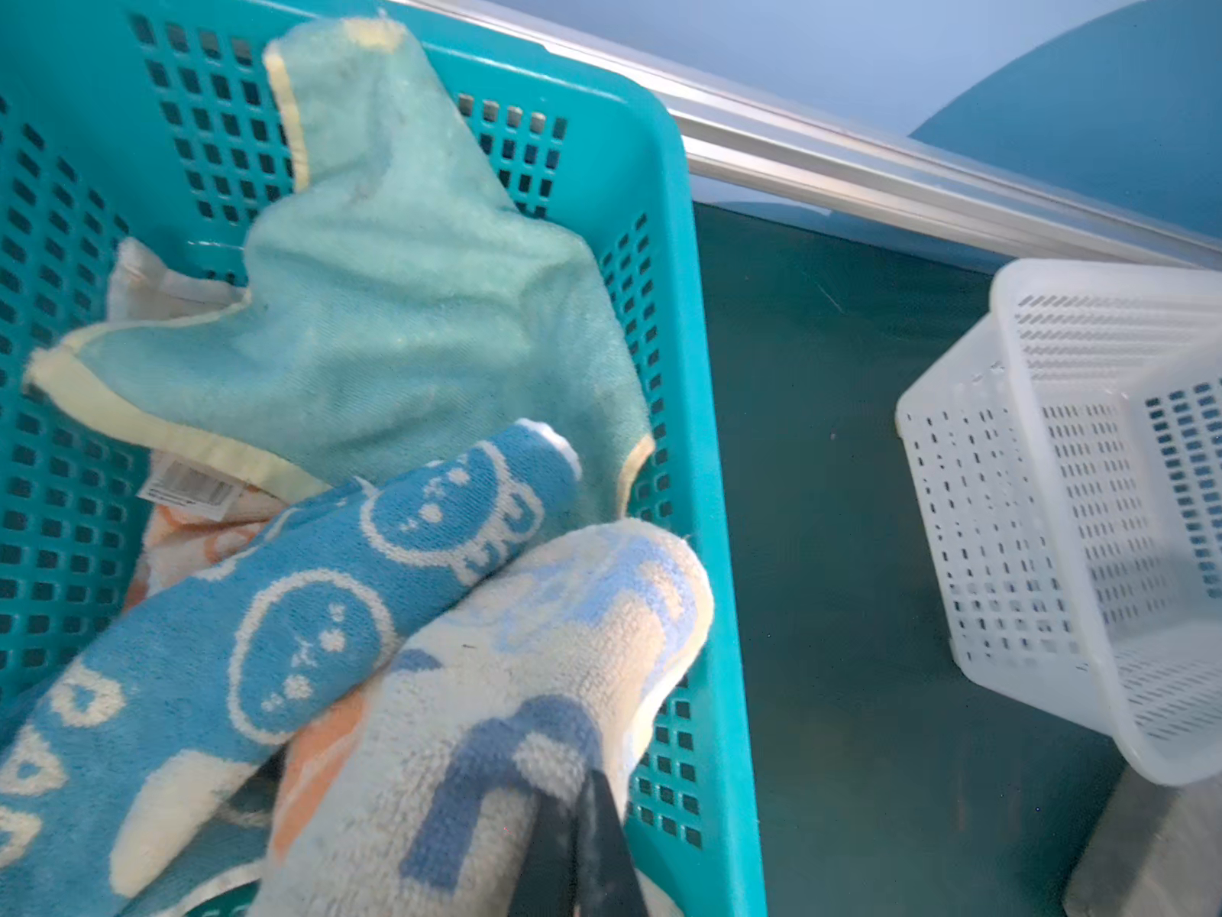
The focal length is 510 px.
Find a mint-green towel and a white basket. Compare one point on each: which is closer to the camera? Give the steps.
Mint-green towel: at (420, 322), depth ≈ 22.2 cm
White basket: at (1107, 428), depth ≈ 43.6 cm
Compare the depths: 22.2 < 43.6
Closer: mint-green towel
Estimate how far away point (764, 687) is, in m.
0.30
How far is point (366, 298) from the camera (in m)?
0.22
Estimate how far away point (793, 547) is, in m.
0.33
